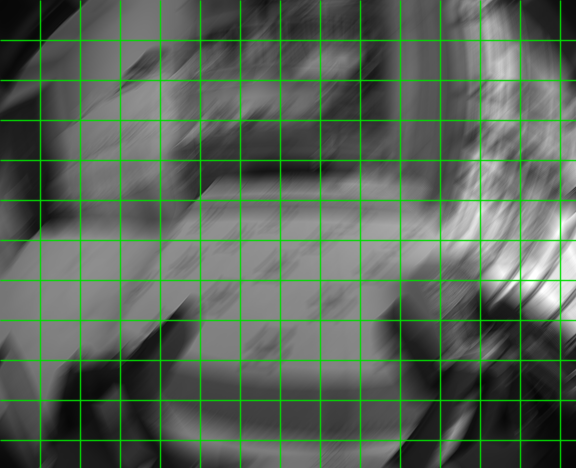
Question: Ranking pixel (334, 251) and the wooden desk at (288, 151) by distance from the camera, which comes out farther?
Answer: wooden desk at (288, 151)

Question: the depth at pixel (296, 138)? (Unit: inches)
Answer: 39.8

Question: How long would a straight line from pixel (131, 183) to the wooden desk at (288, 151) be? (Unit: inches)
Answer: 39.3

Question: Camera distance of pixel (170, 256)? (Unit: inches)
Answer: 16.1

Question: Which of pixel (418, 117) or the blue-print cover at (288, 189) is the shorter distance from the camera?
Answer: blue-print cover at (288, 189)

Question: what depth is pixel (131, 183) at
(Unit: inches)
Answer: 43.8

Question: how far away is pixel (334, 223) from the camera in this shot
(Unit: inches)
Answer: 18.4

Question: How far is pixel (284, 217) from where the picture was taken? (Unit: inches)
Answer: 19.5

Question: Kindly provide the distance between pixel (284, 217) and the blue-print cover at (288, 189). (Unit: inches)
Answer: 5.9

